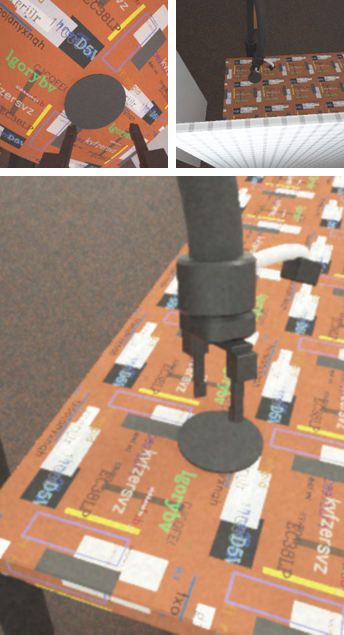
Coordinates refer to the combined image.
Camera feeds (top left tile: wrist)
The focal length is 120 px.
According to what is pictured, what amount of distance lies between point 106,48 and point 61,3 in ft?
0.25

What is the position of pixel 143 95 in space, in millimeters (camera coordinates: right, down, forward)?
(95, 18, 183)

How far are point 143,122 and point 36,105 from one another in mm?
192

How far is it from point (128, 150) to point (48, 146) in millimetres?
174

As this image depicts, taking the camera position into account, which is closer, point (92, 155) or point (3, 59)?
point (3, 59)

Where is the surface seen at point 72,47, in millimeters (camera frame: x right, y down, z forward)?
(-14, -42, 138)

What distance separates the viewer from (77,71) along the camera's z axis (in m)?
0.15

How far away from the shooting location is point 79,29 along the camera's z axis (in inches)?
5.17

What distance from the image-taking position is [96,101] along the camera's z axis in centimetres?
16.7

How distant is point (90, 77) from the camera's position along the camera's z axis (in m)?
0.15

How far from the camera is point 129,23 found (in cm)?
13.6

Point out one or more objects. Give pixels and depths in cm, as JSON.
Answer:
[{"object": "coaster", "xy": [95, 101], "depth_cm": 16.6}]

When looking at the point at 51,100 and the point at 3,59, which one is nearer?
the point at 3,59

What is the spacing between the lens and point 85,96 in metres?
0.16

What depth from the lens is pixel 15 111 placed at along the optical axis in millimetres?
156

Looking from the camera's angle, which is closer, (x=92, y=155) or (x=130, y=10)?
(x=130, y=10)

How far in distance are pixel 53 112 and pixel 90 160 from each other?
0.15 meters

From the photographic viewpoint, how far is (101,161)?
0.779 feet
